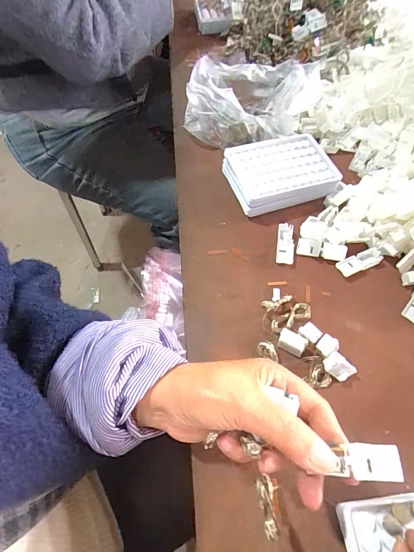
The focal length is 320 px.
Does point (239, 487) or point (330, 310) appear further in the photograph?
point (330, 310)

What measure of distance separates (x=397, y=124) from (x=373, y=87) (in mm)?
73

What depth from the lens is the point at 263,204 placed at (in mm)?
403

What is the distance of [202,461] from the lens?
0.275 m

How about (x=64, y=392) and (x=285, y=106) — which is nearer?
(x=64, y=392)

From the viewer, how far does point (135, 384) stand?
0.779 feet

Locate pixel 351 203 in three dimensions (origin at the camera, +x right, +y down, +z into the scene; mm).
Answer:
(183, -92, 404)

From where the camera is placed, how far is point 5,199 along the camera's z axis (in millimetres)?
1609

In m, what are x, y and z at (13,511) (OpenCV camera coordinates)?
(-0.134, 0.162, 0.219)

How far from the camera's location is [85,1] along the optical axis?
1.635ft

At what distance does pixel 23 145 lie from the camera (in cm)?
71.6

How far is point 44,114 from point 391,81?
66.7cm

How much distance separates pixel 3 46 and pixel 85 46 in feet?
0.594

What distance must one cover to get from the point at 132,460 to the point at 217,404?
238mm

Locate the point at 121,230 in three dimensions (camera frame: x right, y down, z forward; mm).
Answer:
(-362, -193, 1338)

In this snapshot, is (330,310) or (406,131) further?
(406,131)

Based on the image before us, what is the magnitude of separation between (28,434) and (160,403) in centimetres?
8.9

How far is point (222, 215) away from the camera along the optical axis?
42.9 centimetres

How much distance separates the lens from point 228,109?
1.485 ft

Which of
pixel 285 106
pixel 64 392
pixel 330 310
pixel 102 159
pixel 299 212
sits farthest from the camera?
pixel 102 159

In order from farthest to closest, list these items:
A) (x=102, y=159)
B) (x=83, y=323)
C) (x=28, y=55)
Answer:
(x=102, y=159)
(x=28, y=55)
(x=83, y=323)

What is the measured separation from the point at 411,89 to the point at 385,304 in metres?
0.337

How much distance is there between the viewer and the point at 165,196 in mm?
696
